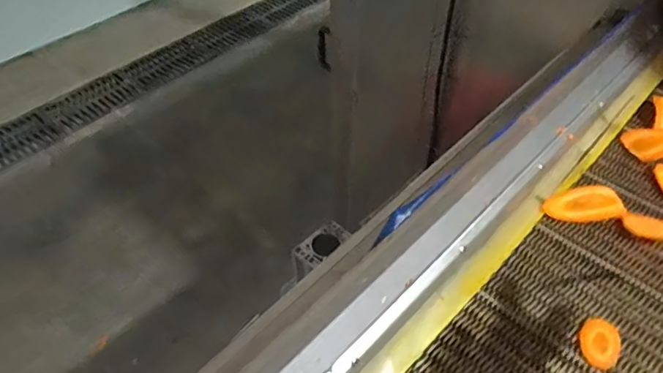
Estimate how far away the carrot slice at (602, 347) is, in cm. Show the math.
Endpoints: (600, 317), (600, 370)
True span ~ 4.7 cm
Apparent span = 370 - 317 = 53 px
Focal length ~ 520 px
Distance = focal length * true span / apparent span = 520 * 4.7 / 53 = 46.1 cm
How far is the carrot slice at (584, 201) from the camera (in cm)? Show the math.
Endpoints: (541, 209), (621, 200)
True span ~ 8.9 cm
Apparent span = sqrt((621 - 541)**2 + (209 - 200)**2) = 81 px
Distance = focal length * true span / apparent span = 520 * 8.9 / 81 = 57.1 cm
